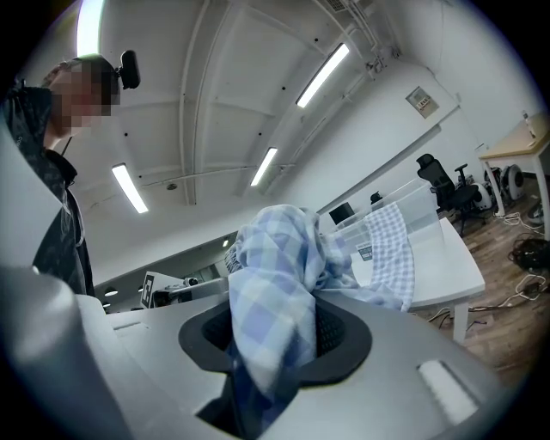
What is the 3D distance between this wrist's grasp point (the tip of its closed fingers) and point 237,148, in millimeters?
3274

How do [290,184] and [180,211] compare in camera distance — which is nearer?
[180,211]

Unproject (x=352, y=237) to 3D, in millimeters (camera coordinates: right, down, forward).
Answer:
(346, 62, 526)

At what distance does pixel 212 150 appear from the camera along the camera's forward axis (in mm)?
2419

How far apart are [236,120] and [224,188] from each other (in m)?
2.163

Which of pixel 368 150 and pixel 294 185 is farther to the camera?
pixel 294 185

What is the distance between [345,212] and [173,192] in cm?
428.7

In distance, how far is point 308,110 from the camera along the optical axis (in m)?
2.295

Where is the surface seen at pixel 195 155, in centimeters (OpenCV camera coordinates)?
(-155.2, -132.8, 213.5)

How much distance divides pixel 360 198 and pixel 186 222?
4.679 meters

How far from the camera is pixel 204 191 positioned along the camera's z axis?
3427mm

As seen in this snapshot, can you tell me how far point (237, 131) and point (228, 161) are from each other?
2.743 ft

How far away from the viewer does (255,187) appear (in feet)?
15.302

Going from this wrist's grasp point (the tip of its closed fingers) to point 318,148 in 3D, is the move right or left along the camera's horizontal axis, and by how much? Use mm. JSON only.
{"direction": "right", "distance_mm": 1185}

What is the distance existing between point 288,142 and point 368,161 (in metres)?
1.998

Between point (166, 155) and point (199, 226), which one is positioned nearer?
point (166, 155)

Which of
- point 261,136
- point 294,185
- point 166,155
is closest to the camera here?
point 166,155

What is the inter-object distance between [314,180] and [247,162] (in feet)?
6.429

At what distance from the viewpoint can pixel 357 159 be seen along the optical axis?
8.232 feet

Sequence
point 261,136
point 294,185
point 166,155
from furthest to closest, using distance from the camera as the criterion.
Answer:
1. point 294,185
2. point 261,136
3. point 166,155

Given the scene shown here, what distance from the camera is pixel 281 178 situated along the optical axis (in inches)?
178.96

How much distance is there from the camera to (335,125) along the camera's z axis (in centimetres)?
254.5

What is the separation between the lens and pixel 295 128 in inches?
106.17

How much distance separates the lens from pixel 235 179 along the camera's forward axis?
3.687 m

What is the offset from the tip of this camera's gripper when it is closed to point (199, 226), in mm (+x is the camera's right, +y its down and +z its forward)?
(-2126, 22, 3280)

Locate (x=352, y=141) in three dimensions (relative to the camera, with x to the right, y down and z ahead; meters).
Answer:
(1.786, -1.895, 2.422)
